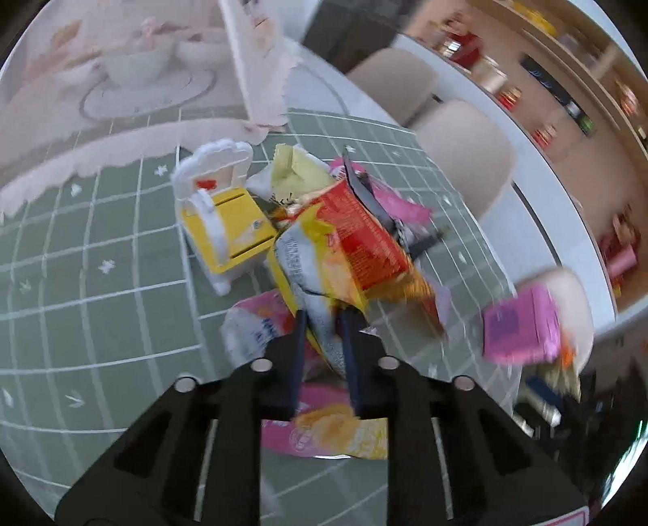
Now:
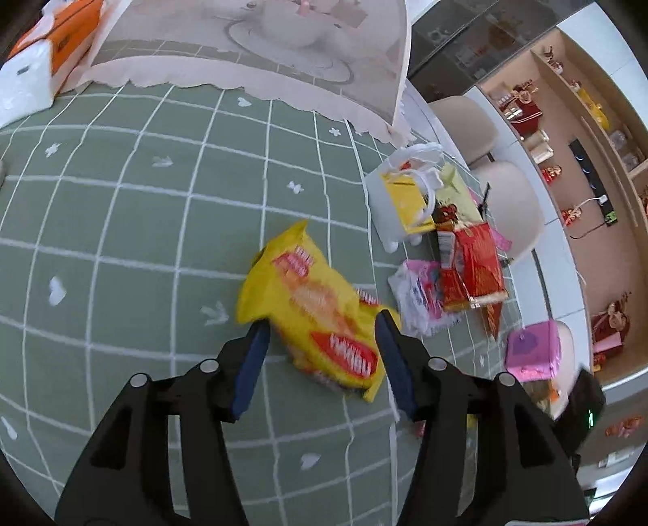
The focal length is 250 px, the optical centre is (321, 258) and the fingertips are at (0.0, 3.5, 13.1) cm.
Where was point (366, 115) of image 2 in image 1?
[212, 126]
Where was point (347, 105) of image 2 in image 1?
[183, 128]
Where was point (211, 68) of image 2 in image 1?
[51, 169]
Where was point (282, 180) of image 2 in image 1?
[95, 264]
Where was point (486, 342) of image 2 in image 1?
[435, 345]
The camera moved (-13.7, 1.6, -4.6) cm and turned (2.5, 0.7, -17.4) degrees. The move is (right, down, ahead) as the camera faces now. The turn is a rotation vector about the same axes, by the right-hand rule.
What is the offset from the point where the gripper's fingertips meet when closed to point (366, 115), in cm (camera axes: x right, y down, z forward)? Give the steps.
In image 1: (212, 126)
Lens distortion: too large to triangulate
Estimated depth ≈ 27.7 cm
Right of the camera ≈ 5.7 cm
Down from the camera ≈ -18.2 cm
From the fingertips = (right, down, depth) − fingertips = (5.7, -18.2, 27.7) − (0.0, 3.5, 13.1) = (5.7, -21.7, 14.6) cm
Between the fingers? no
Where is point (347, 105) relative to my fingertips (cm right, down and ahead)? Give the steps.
In image 1: (183, 128)
Lens distortion: too large to triangulate
Estimated depth ≈ 25.9 cm
Right of the camera ≈ 3.1 cm
Down from the camera ≈ -18.4 cm
From the fingertips = (right, down, depth) − fingertips = (3.1, -18.4, 25.9) − (0.0, 3.5, 13.1) = (3.1, -21.9, 12.8) cm
Between the fingers? no
